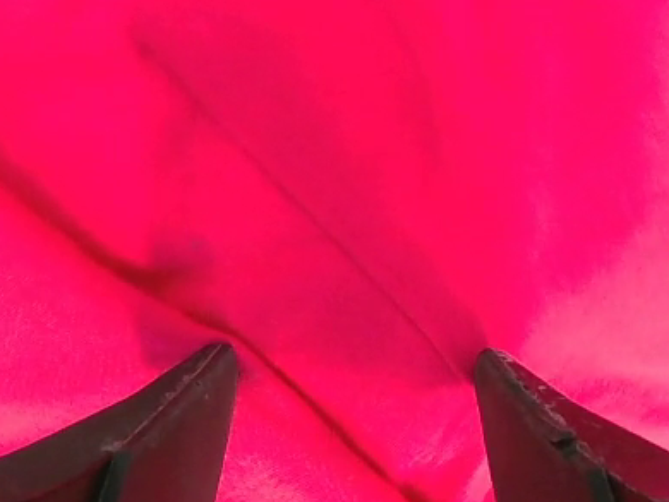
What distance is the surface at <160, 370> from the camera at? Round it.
0.15 m
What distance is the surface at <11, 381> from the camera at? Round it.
0.15 m
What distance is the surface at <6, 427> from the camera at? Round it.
0.15 m
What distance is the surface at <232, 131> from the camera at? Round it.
0.13 m
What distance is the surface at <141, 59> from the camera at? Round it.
0.13 m
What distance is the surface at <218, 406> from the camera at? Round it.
0.14 m
